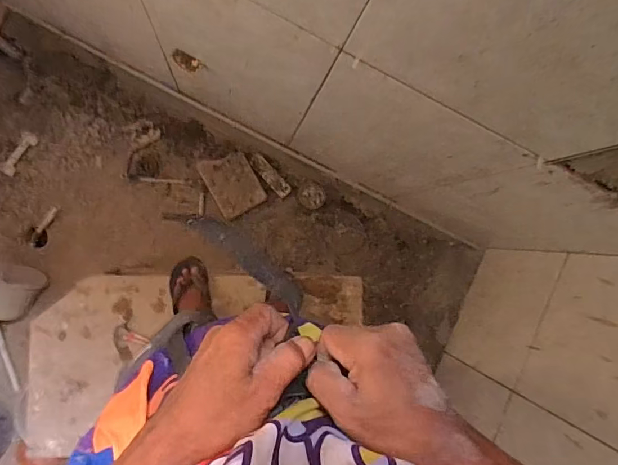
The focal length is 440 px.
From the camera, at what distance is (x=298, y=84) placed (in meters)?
0.948

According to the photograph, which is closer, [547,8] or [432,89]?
[547,8]

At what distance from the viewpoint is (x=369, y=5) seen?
572 millimetres

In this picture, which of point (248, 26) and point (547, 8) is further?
point (248, 26)

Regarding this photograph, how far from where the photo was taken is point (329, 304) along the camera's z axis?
1276 millimetres

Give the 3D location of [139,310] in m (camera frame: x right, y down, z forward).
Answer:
(-0.472, 0.216, 1.209)

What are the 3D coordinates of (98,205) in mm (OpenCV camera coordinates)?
(-943, -121, 1929)

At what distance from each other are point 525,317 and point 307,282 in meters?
0.647

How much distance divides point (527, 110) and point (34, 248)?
6.163ft

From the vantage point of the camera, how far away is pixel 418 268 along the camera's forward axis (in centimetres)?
208.0

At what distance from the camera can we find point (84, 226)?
1909 mm

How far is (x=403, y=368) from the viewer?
0.881 feet

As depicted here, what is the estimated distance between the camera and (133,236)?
6.518 feet

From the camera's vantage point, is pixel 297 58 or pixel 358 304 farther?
pixel 358 304

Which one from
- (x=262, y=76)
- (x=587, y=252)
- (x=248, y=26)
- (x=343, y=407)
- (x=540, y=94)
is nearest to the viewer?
(x=343, y=407)

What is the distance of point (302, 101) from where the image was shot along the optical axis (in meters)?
1.019

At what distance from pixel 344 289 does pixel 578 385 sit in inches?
24.09

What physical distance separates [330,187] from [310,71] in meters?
1.076

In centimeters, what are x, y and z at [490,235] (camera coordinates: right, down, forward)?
(58.8, 0.9, 143.3)

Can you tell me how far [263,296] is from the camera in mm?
1278

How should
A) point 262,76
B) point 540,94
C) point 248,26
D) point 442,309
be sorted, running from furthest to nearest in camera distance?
point 442,309 → point 262,76 → point 248,26 → point 540,94

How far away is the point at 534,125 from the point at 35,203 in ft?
6.177

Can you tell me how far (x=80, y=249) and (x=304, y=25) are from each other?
1624 millimetres
